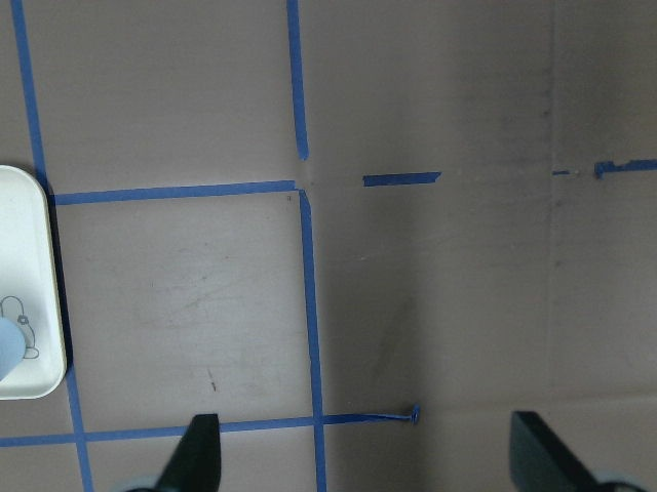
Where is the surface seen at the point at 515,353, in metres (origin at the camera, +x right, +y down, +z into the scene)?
(0.186, 0.110, 0.483)

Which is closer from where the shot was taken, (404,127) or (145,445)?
(404,127)

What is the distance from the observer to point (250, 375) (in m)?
0.476

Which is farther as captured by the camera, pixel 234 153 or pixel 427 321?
pixel 427 321

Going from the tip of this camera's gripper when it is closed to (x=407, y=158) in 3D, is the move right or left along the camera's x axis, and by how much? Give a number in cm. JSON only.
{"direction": "right", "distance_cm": 5.8}

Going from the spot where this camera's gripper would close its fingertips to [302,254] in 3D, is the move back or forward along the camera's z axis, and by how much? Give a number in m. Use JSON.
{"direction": "forward", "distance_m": 0.298}

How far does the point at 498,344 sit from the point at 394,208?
0.176 m

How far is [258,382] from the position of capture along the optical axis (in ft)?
1.566

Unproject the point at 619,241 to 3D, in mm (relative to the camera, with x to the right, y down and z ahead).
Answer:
(284, -4, 469)

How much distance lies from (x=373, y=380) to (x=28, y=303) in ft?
1.124

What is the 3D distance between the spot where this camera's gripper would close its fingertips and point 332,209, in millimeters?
307

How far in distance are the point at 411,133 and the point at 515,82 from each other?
108 millimetres

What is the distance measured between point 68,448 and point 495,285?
1.513 ft

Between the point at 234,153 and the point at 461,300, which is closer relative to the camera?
the point at 234,153

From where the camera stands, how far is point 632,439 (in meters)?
0.505

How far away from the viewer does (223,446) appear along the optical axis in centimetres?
48.7

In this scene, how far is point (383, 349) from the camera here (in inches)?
18.77

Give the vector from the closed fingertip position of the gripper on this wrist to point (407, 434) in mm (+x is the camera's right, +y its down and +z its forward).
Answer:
(65, 138, 332)

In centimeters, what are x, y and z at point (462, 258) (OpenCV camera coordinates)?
(12.7, 1.3, 46.5)

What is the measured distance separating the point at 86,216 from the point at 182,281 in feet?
0.348

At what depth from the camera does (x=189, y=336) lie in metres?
0.467

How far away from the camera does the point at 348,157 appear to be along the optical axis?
44.6 centimetres

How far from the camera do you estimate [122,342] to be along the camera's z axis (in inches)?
18.30

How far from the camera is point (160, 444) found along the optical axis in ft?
1.586

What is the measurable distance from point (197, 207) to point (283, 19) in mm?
187
